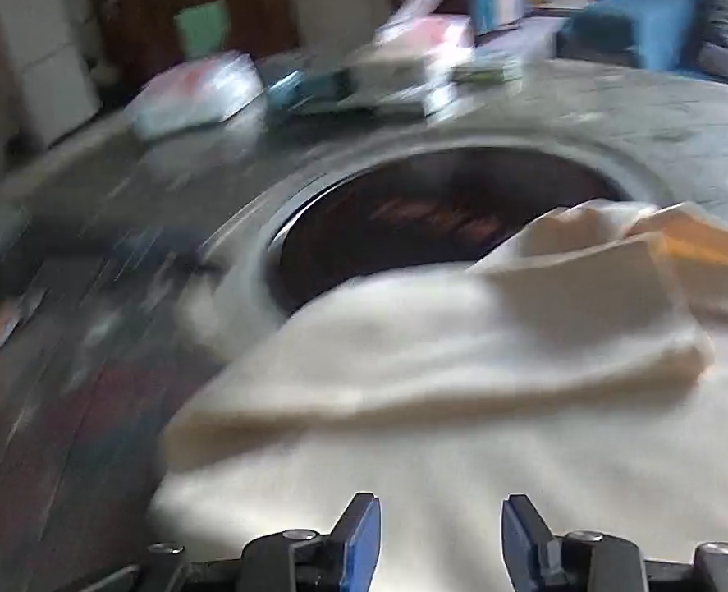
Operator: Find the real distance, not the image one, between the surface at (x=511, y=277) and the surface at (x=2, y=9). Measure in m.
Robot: 4.351 meters.
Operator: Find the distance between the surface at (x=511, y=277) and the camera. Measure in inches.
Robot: 11.6 inches.
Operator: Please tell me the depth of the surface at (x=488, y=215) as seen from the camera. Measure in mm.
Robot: 376 millimeters.
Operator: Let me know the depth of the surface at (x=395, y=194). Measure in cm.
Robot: 42.3 centimeters.
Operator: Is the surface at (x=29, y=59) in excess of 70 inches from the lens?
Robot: Yes.
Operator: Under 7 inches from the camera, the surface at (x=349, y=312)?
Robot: No.
